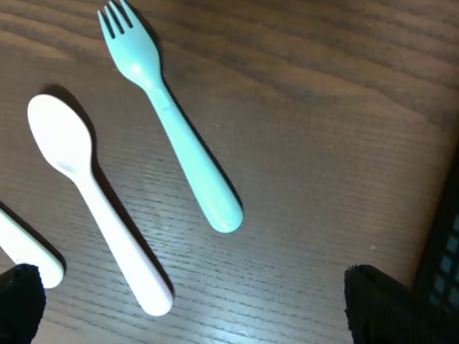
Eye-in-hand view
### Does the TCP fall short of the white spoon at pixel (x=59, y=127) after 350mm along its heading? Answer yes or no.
No.

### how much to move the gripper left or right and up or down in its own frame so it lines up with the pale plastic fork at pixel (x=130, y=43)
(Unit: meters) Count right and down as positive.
(-0.034, -0.034)

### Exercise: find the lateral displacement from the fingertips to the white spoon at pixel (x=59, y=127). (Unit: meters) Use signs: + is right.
-0.080

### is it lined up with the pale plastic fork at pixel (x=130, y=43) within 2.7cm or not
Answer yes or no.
No.

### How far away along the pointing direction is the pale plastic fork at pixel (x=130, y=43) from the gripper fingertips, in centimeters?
15.7

